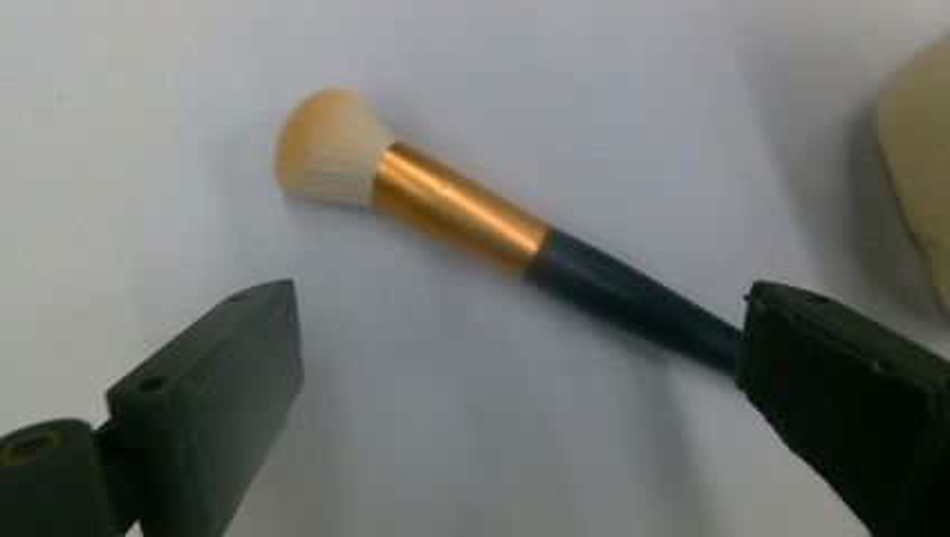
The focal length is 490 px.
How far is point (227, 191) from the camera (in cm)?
14.7
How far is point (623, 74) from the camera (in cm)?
14.3
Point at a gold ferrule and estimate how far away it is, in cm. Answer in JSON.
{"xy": [424, 193], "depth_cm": 12.5}
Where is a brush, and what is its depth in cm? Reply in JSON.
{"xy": [343, 162], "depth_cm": 12.3}
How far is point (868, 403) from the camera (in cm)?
6.5
